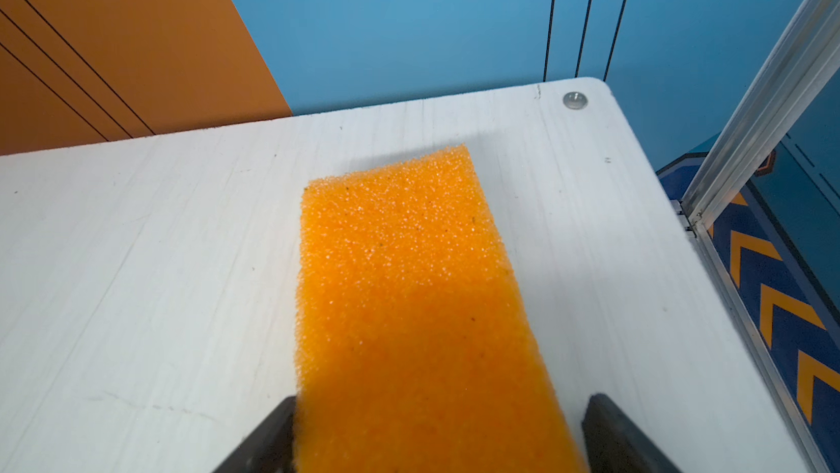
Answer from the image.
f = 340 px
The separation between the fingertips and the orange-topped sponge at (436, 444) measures 1.1 cm.
